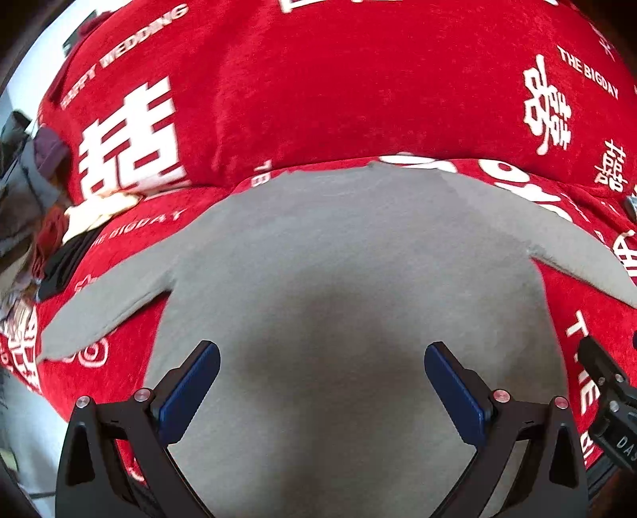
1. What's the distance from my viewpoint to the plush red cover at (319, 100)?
30.3 centimeters
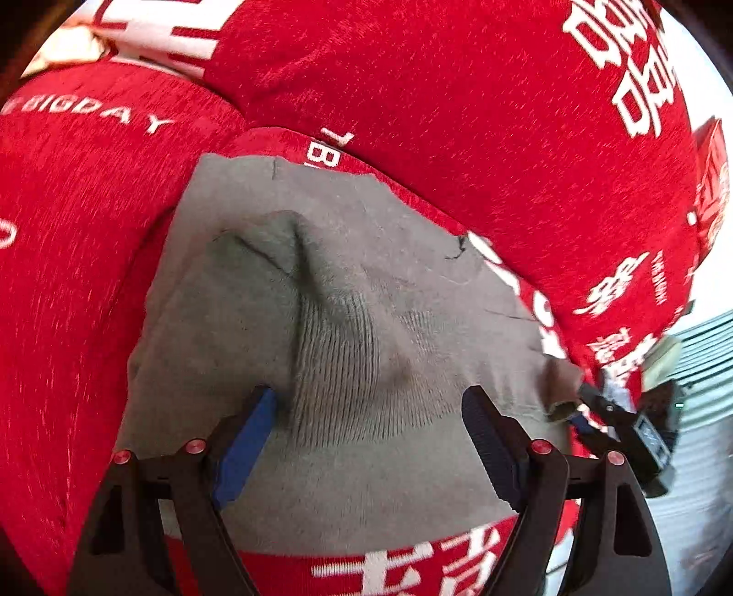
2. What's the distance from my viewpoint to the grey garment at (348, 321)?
13.4 centimeters
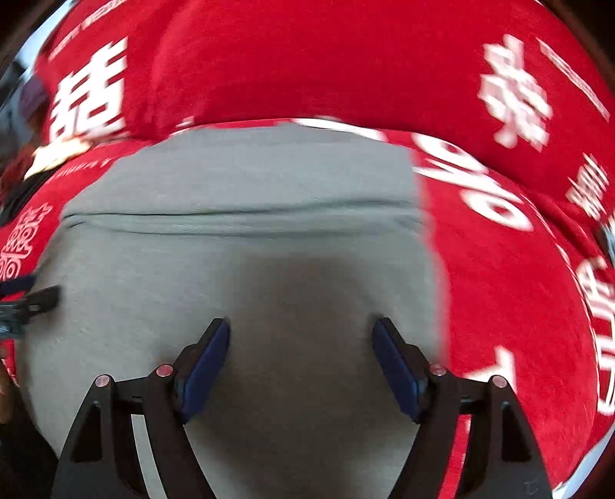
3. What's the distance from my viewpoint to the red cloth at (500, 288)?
13.1 centimeters
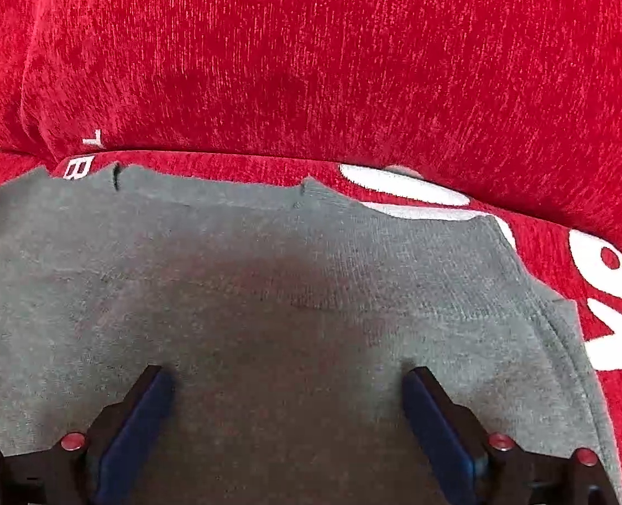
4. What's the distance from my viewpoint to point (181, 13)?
15.1 centimeters
